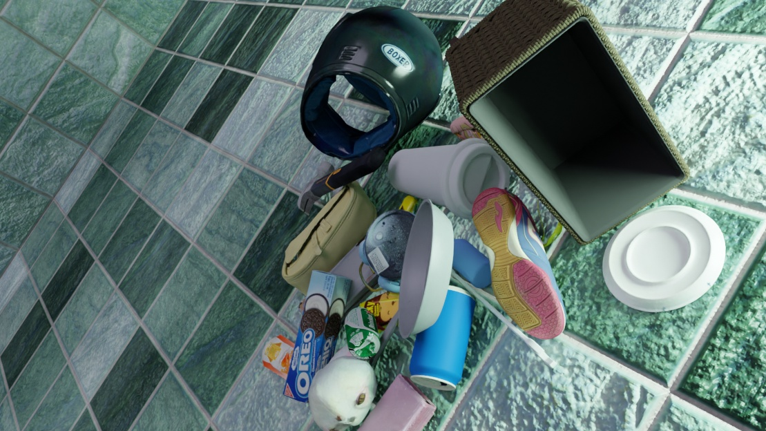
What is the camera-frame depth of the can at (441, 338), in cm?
96.2
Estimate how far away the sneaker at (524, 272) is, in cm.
93.4
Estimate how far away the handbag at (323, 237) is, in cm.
125.5
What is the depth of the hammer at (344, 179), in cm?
124.0
